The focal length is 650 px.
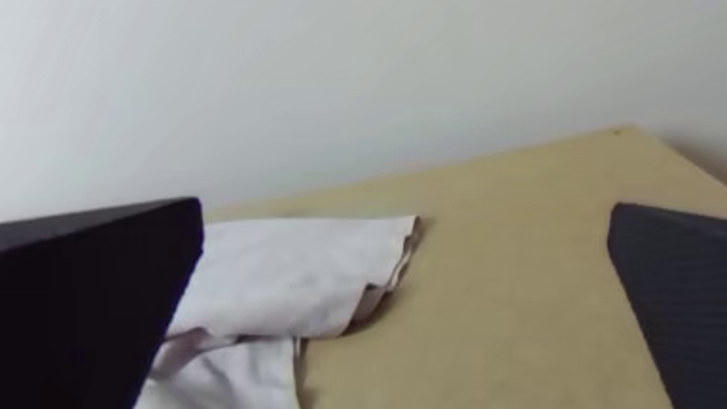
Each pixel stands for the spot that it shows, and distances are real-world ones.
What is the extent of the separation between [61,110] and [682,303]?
0.609 m

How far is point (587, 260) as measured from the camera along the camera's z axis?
375 mm

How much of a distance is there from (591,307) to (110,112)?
18.19 inches

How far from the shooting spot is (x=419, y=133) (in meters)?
0.611

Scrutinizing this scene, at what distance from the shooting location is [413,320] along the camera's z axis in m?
0.364

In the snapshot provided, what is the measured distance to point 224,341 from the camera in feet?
1.231

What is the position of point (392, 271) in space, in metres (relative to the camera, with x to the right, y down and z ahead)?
(0.018, 0.043, 0.415)

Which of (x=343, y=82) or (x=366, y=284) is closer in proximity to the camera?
(x=366, y=284)

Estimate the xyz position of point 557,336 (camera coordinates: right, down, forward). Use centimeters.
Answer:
(9.6, 7.0, 31.9)

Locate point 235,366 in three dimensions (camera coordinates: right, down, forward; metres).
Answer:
(-0.070, 0.092, 0.350)

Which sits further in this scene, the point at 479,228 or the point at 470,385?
the point at 479,228

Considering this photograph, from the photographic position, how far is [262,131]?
601mm

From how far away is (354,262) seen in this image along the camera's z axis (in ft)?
1.413

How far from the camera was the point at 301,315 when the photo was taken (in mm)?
374

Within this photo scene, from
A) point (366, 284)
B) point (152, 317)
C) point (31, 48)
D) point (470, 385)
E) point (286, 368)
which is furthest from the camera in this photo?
point (31, 48)

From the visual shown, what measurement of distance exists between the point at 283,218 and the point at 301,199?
0.059 meters

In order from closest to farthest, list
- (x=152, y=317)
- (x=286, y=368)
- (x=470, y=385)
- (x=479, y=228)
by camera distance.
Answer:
1. (x=152, y=317)
2. (x=470, y=385)
3. (x=286, y=368)
4. (x=479, y=228)

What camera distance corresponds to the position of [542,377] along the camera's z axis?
0.294m

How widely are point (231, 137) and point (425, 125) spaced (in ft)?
0.596

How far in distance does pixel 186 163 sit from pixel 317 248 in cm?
21.6

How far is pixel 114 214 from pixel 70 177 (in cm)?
58.3

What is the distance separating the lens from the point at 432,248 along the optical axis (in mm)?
437
